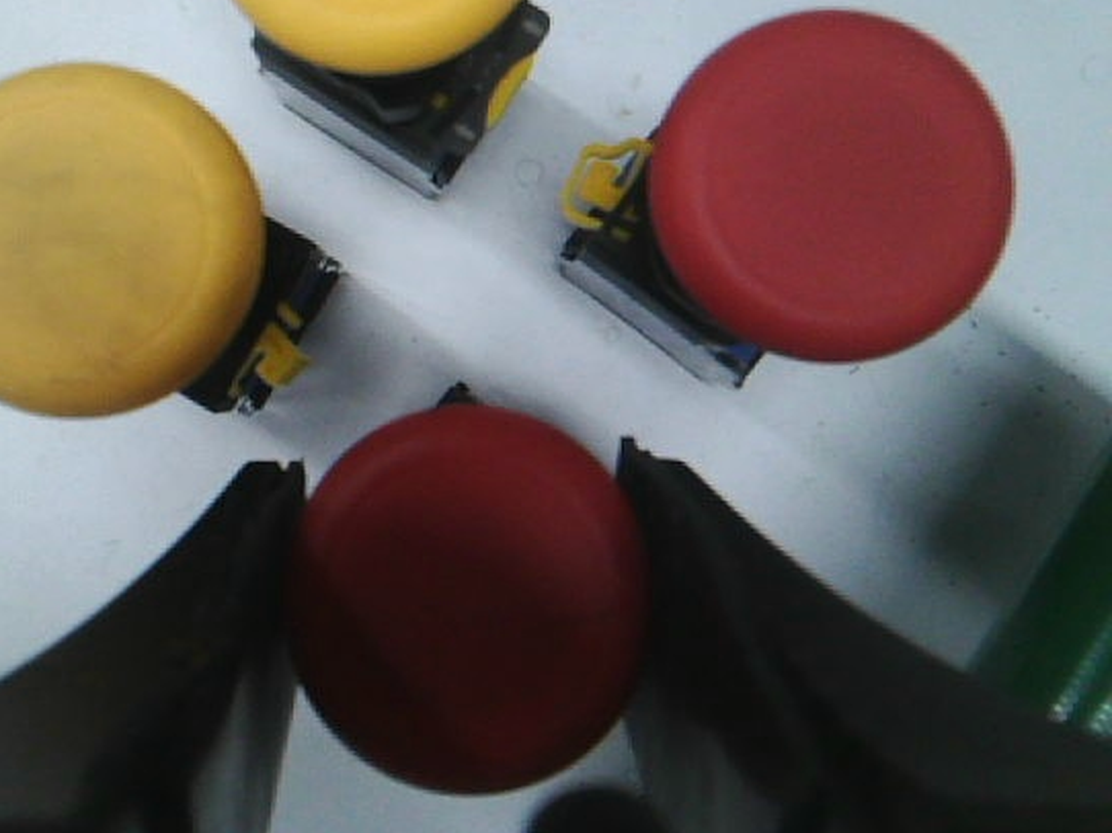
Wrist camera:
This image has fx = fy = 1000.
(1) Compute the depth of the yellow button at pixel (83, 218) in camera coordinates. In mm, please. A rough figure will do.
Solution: roughly 106mm
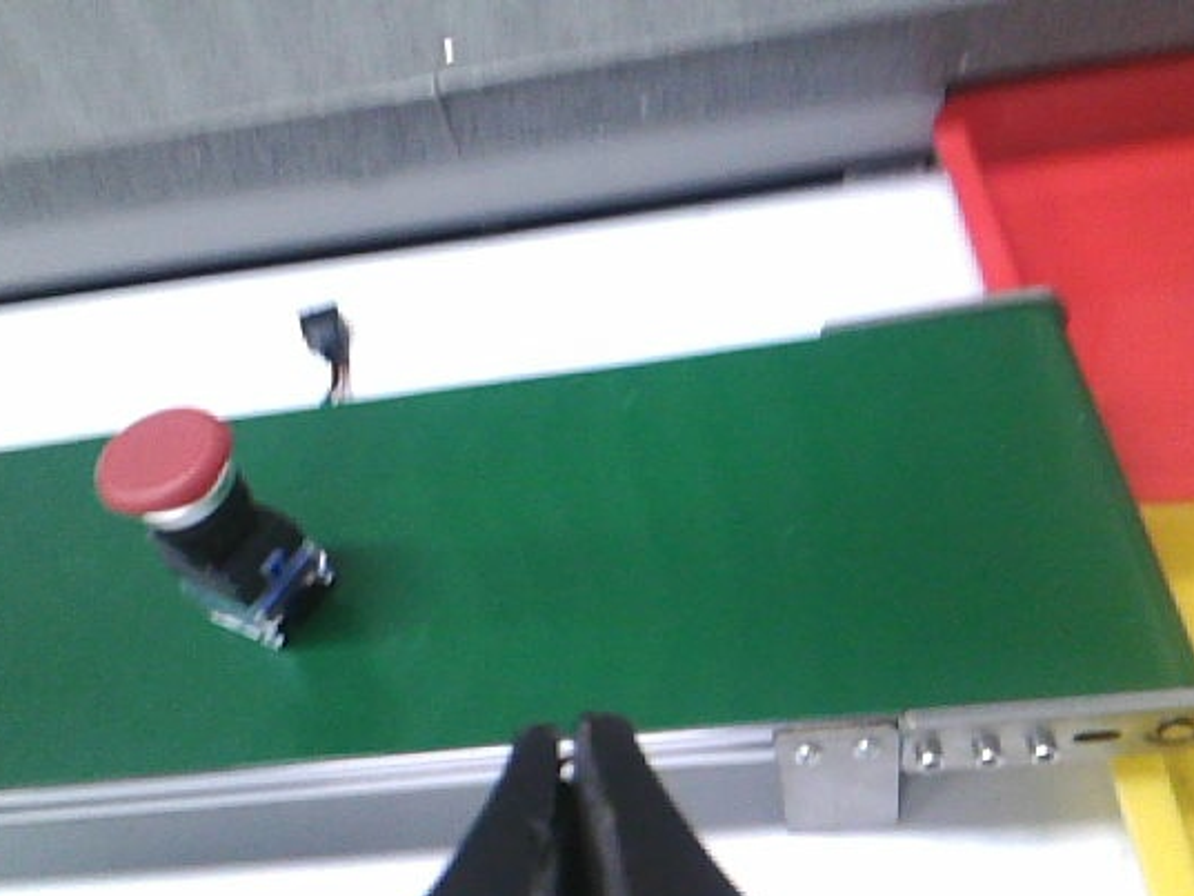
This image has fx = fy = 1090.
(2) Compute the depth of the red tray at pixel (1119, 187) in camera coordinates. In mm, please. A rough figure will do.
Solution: roughly 490mm
